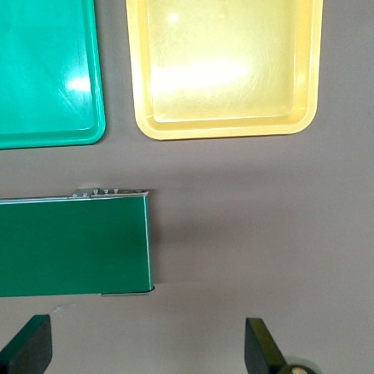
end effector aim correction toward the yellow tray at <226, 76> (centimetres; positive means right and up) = (+9.4, +21.3)
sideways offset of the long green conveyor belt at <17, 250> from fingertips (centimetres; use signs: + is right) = -21.8
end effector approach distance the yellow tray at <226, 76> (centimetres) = 35.5
